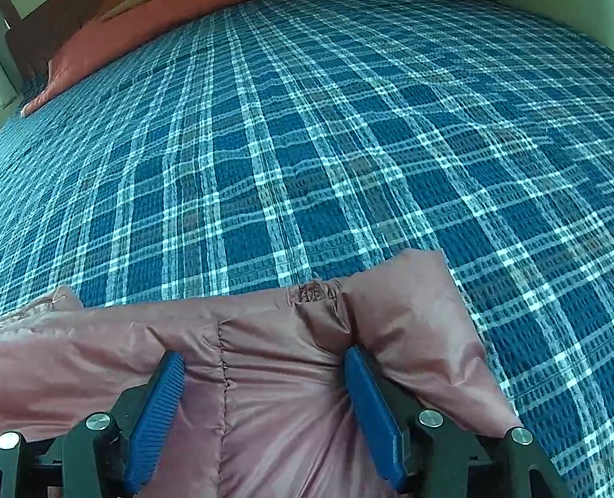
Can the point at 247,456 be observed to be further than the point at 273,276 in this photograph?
No

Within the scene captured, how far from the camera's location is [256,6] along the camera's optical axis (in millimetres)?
624

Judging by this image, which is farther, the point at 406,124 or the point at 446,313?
the point at 406,124

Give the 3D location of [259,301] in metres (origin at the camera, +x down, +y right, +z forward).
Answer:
(0.019, -0.017, 0.119)

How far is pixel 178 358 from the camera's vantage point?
102 mm

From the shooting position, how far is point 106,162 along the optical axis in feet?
0.887

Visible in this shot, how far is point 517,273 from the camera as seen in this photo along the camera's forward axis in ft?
0.413

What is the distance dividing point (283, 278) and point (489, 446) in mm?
109

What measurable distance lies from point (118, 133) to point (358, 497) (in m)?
0.381

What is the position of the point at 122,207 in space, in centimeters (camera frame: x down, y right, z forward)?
(-3.3, -13.4, 21.5)

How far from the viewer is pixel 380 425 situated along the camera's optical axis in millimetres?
74

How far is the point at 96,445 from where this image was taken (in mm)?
53

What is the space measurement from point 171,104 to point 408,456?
0.364 m

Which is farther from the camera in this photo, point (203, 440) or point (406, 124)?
point (406, 124)

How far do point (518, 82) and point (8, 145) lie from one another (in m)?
1.043

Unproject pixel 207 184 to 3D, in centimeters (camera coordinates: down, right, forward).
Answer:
(-4.2, -6.3, 20.4)

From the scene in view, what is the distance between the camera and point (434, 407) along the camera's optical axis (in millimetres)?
85

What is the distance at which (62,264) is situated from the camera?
0.197 meters

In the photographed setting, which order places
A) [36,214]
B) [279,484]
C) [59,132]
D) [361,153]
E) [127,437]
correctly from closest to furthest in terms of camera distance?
[127,437] < [279,484] < [361,153] < [36,214] < [59,132]

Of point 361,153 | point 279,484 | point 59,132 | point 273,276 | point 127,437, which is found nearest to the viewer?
point 127,437

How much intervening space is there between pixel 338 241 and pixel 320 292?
43 mm

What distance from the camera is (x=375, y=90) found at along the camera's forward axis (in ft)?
0.781

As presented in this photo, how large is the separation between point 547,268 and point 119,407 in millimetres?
172
